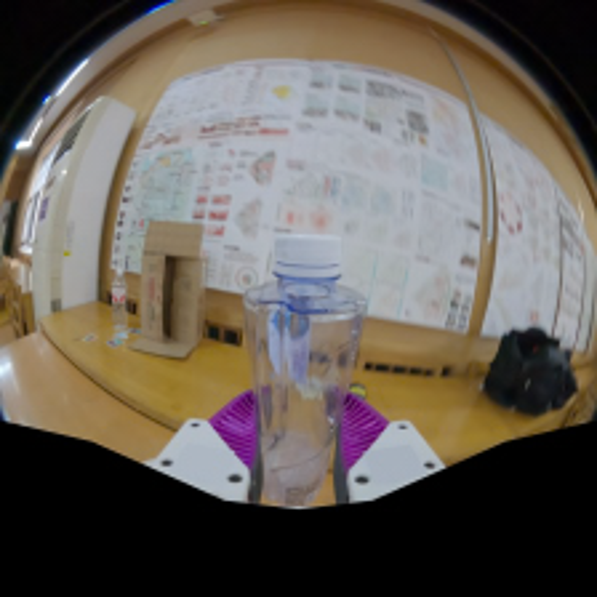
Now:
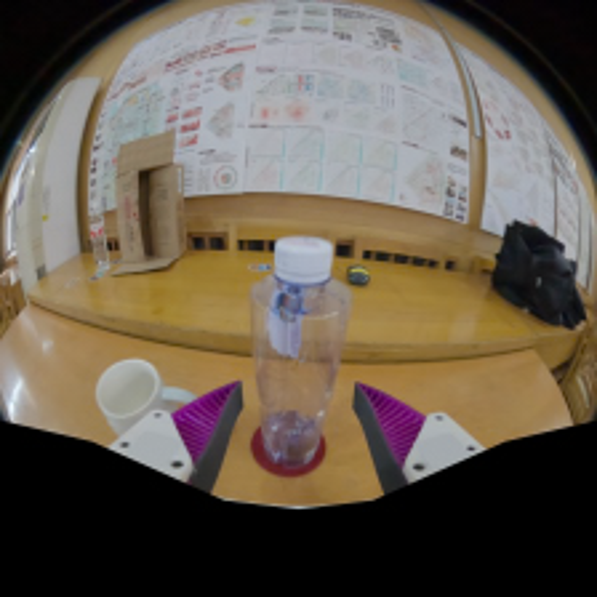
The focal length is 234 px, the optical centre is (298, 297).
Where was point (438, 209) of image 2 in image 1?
[441, 321]
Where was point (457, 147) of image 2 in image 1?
[467, 256]
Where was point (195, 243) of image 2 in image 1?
[211, 332]
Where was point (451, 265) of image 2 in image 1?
[447, 371]
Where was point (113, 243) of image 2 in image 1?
[132, 306]
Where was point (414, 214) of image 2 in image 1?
[417, 328]
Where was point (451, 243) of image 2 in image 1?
[450, 352]
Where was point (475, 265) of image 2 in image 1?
[471, 368]
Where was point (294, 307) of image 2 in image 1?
moved
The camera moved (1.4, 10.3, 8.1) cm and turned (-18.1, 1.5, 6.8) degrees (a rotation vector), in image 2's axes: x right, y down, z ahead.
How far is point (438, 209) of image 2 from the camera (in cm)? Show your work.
Same point in image 1: (441, 321)
Lens distortion: too large to triangulate
Depth by eye ~ 68.9 cm
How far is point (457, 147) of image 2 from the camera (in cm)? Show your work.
Same point in image 1: (467, 256)
Lens distortion: too large to triangulate
Depth by eye ~ 56.8 cm
